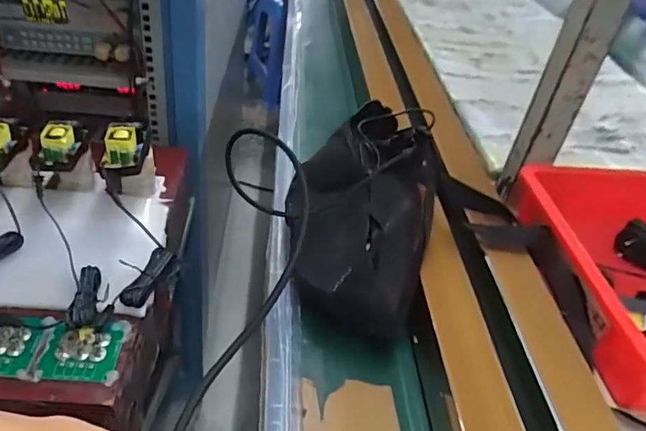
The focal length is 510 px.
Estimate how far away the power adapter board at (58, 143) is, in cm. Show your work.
Opposite edges: (37, 146), (88, 146)
Physical size ≈ 5.8 cm
Apparent size = 88 − 37 = 51 px
Depth = focal length × physical size / apparent size = 510 × 5.8 / 51 = 58.0 cm
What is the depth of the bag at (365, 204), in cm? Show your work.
Opposite edges: (375, 99), (355, 331)
Physical size ≈ 25.6 cm
Apparent size = √((375 − 355)² + (331 − 99)²) = 233 px
Depth = focal length × physical size / apparent size = 510 × 25.6 / 233 = 56.0 cm
